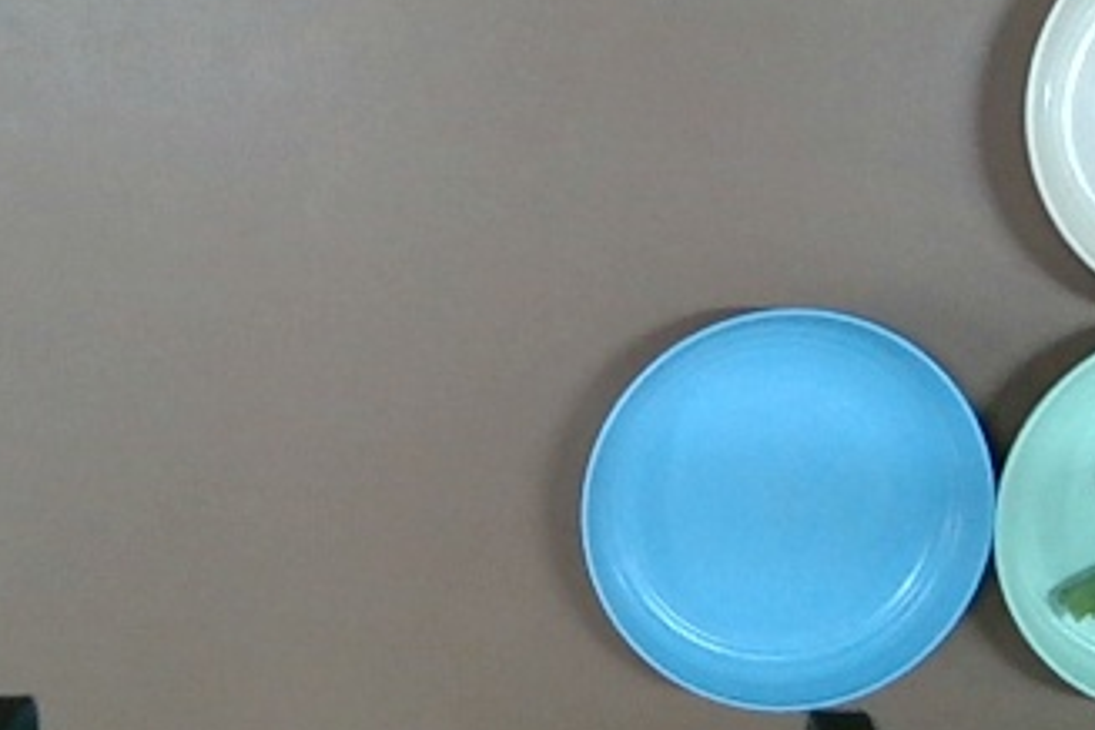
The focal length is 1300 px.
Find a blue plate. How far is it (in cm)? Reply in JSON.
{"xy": [788, 483], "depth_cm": 63.7}
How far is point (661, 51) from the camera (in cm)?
61.7
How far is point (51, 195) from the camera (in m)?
0.623
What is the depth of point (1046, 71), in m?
0.606
